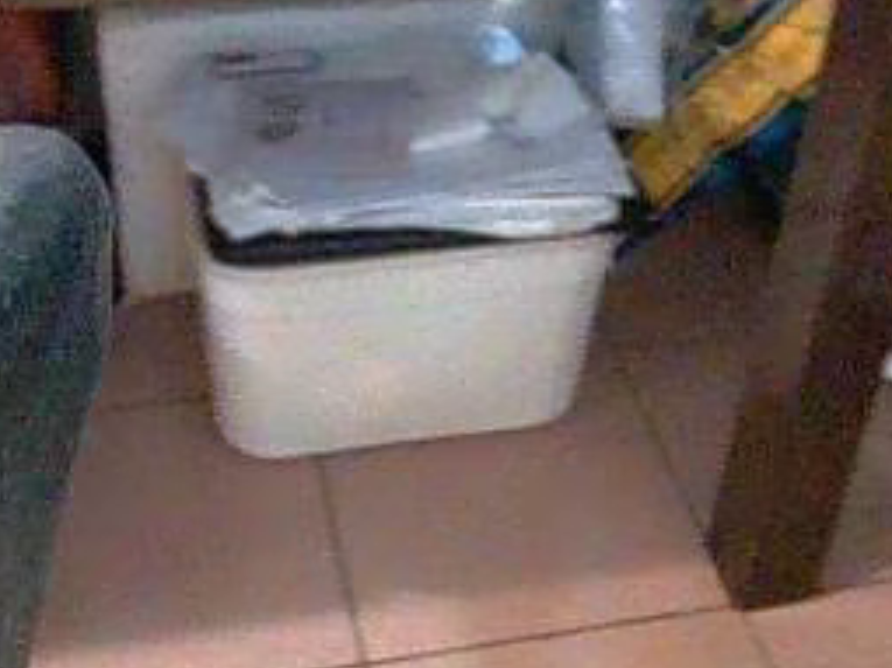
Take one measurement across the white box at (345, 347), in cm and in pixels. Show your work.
Physical size ~ 29.4 cm
Edge pixels: (206, 353), (587, 339)
Size in pixels = sqrt((587 - 206)**2 + (353 - 339)**2) = 381 px
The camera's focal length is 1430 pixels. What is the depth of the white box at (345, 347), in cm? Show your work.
Depth = focal length * physical size / size in pixels = 1430 * 29.4 / 381 = 110.3 cm
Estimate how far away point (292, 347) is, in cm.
105.8
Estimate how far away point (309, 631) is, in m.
1.01
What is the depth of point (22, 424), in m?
0.08
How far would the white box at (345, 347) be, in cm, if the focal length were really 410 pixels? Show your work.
Depth = focal length * physical size / size in pixels = 410 * 29.4 / 381 = 31.6 cm
